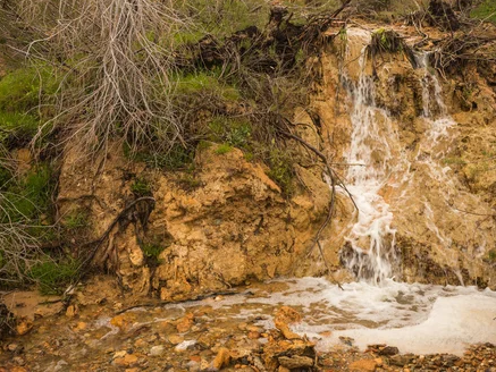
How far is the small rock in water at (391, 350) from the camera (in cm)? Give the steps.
Opposite edges: (380, 351), (399, 351)
Real size ≈ 16.8 cm
Size in the image = 399 - 380 = 19 px
Focal length ≈ 550 px
Depth = focal length * real size / size in the image = 550 * 16.8 / 19 = 486.3 cm
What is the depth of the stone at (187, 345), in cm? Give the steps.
Opposite edges: (175, 350), (195, 340)
Real size ≈ 20.0 cm
Size in the image = sqrt((195 - 175)^2 + (350 - 340)^2) = 22 px
Depth = focal length * real size / size in the image = 550 * 20.0 / 22 = 500.0 cm
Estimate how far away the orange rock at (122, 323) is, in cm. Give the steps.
Opposite edges: (109, 322), (135, 322)
Real size ≈ 24.7 cm
Size in the image = 135 - 109 = 26 px
Depth = focal length * real size / size in the image = 550 * 24.7 / 26 = 522.5 cm
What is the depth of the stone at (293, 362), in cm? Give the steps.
Opposite edges: (278, 363), (314, 360)
Real size ≈ 28.4 cm
Size in the image = sqrt((314 - 278)^2 + (363 - 360)^2) = 36 px
Depth = focal length * real size / size in the image = 550 * 28.4 / 36 = 433.9 cm
